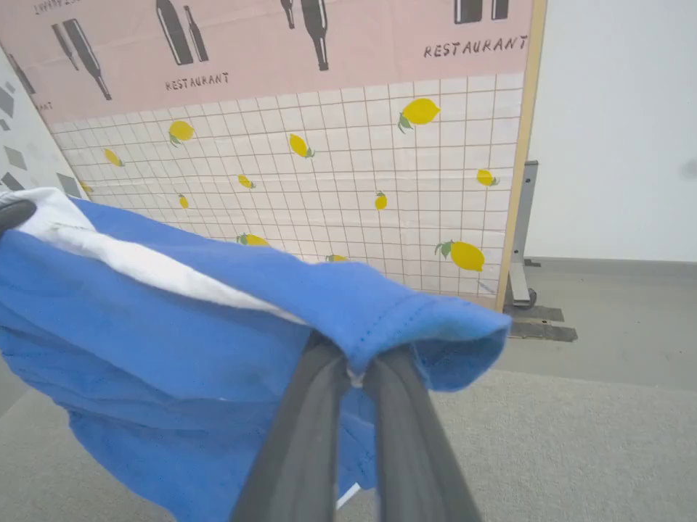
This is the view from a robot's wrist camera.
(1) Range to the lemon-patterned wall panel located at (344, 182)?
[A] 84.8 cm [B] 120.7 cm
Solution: [A] 84.8 cm
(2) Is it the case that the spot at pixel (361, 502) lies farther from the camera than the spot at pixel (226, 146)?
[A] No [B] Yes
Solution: [A] No
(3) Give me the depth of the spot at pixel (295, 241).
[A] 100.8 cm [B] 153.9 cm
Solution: [A] 100.8 cm
